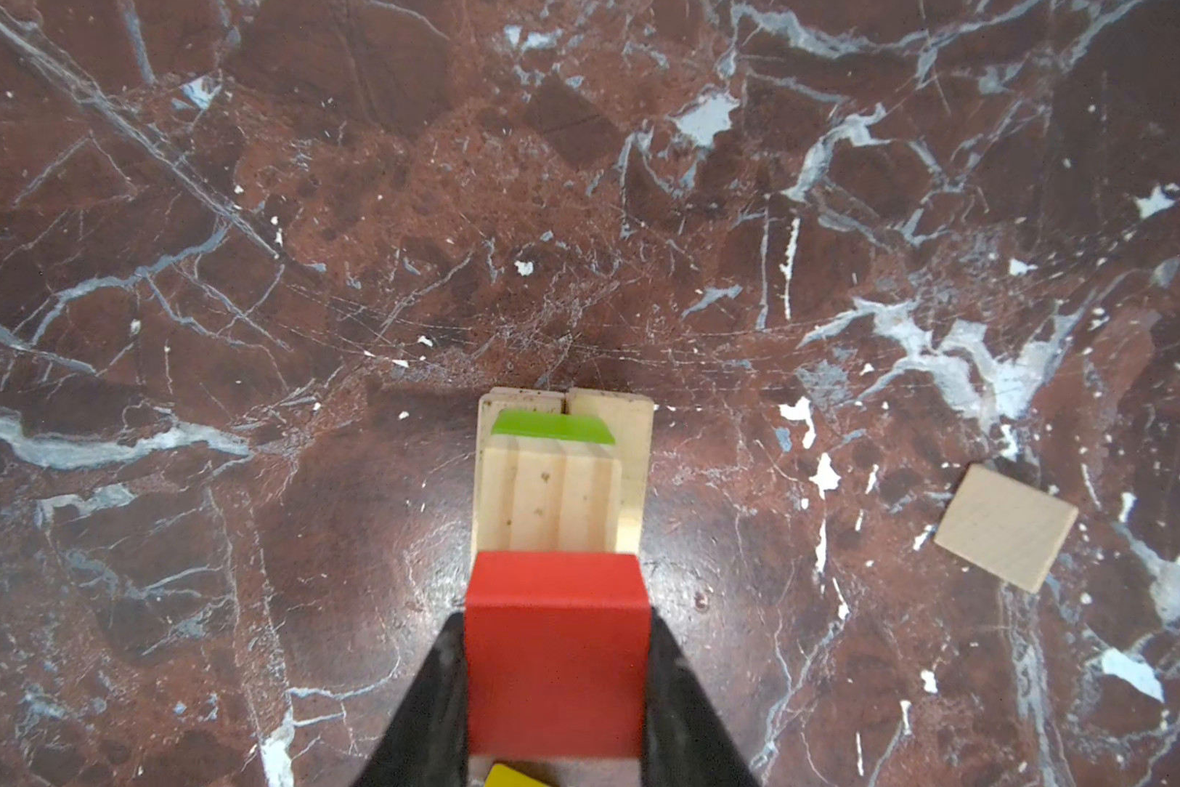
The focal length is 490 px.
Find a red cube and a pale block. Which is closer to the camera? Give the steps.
Red cube: at (559, 617), depth ≈ 8.0 cm
Pale block: at (1004, 529), depth ≈ 16.4 cm
Comparison: 8.0 < 16.4
Answer: red cube
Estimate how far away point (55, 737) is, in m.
0.182
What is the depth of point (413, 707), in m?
0.070
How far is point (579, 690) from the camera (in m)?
0.082
